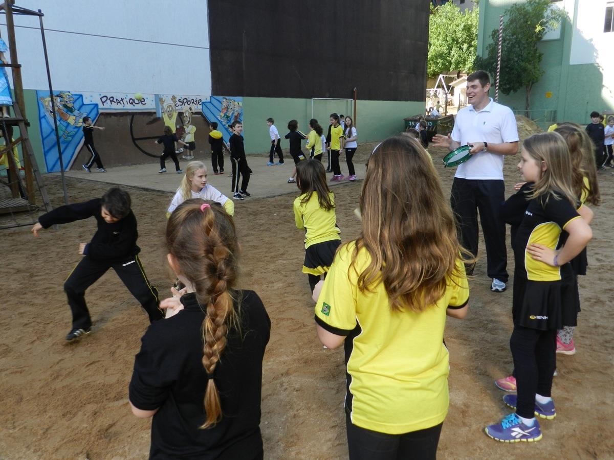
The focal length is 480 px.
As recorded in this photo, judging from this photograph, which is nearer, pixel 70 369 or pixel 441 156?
pixel 70 369

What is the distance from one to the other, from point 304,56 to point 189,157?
7.25 meters

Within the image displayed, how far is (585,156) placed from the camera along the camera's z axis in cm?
309

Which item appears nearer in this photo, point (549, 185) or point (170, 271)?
point (170, 271)

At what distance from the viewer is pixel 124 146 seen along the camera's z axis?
16328 millimetres

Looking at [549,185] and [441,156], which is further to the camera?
[441,156]

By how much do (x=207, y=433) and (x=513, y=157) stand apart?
17.7m

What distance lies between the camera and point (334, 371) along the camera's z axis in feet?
11.6

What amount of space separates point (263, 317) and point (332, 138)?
10.9 meters

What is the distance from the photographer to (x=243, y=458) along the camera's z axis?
1662 millimetres

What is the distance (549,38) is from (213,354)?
32896 millimetres

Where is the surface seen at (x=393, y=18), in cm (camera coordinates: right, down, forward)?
(450, -1108, 2494)

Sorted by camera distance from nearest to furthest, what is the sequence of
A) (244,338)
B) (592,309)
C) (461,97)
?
1. (244,338)
2. (592,309)
3. (461,97)

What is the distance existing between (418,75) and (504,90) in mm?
6137

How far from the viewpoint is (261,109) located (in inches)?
796

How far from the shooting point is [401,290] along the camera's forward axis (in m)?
1.59

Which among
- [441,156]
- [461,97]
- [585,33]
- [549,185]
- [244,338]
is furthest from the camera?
[461,97]

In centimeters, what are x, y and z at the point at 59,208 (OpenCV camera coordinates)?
(-203, -17, 391)

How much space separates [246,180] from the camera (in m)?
10.5

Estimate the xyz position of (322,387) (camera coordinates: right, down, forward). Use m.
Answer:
(0.11, 1.10, 3.34)

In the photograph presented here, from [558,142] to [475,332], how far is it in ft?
6.82

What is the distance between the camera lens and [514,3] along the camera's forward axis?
29.3m

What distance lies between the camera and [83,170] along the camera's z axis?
14945mm
